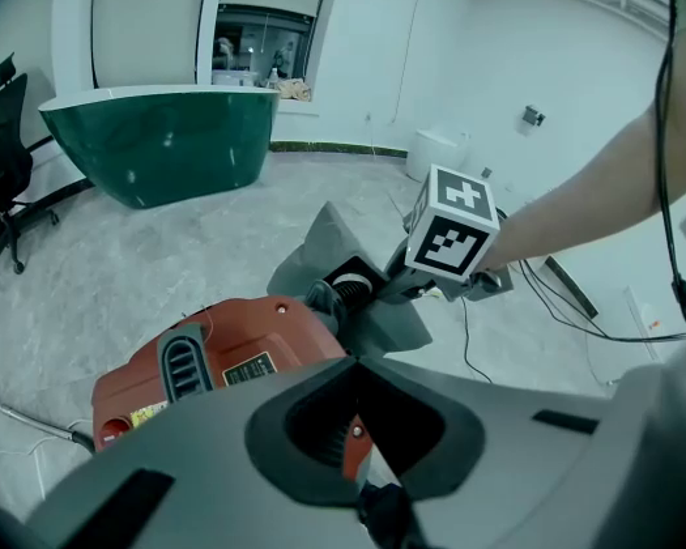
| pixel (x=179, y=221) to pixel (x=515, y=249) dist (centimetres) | 116.0 |
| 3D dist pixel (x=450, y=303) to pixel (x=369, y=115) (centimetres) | 183.6 |
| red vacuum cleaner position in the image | (x=212, y=356) |
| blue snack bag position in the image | no blue snack bag in view |
